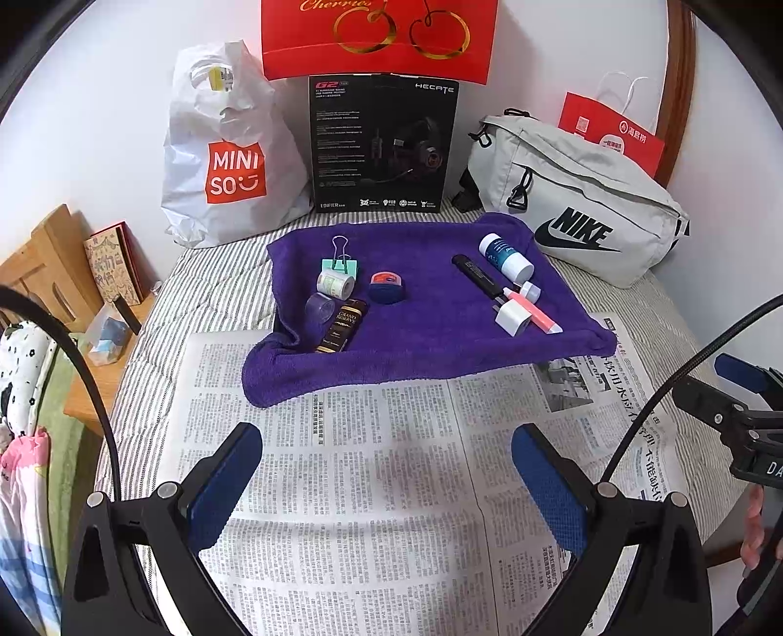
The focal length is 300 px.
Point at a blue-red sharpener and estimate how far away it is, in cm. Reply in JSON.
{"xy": [386, 286], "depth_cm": 31.5}
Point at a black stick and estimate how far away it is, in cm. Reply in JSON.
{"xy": [477, 276], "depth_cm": 34.9}
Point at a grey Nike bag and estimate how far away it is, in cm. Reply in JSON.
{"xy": [578, 206], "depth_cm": 34.1}
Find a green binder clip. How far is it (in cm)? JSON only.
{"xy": [339, 264], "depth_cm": 34.1}
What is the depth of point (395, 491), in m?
0.207
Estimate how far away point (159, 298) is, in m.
0.333
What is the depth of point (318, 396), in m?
0.260
